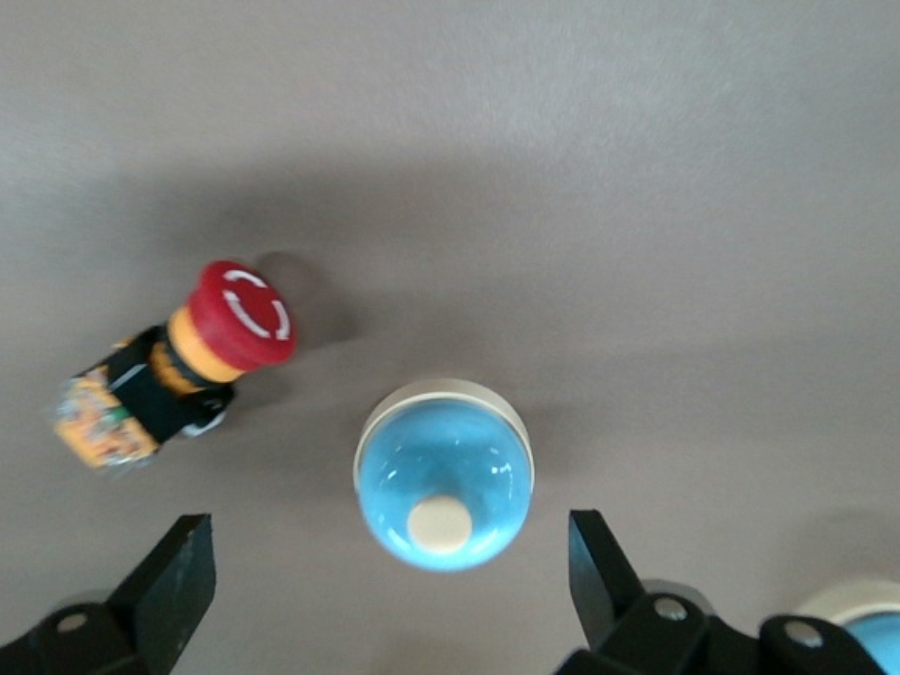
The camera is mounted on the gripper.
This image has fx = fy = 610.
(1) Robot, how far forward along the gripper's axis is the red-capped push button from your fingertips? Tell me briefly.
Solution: Around 2.8 centimeters forward.
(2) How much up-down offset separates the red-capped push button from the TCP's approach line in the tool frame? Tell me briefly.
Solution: Estimate: 5.3 centimeters up.
